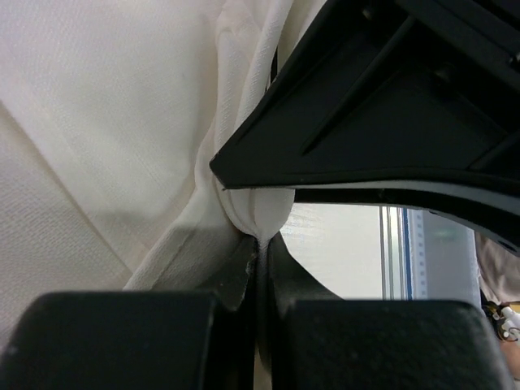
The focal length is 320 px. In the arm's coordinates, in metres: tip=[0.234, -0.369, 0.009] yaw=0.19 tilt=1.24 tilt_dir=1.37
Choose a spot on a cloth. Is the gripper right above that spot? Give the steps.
Cloth: pixel (123, 93)
Spot straight below the gripper: (250, 236)
Offset right in the image ≈ -0.067 m
Offset up in the image ≈ 0.049 m
Image right, in the arm's axes = (cos(yaw), sin(yaw)) = (cos(0.19), sin(0.19)) = (0.982, 0.189)
Image up, in the arm's axes = (-sin(yaw), cos(yaw)) = (-0.189, 0.982)
Move = offset right * image right + offset up * image up = -0.067 * (0.982, 0.189) + 0.049 * (-0.189, 0.982) = (-0.075, 0.035) m
Target = tip + move = (0.234, -0.369) + (-0.075, 0.035) = (0.159, -0.334) m
Distance to move = sqrt((-0.075)^2 + 0.035^2) = 0.083 m
Lined up (within 0.02 m)? 0.083 >= 0.02, so no
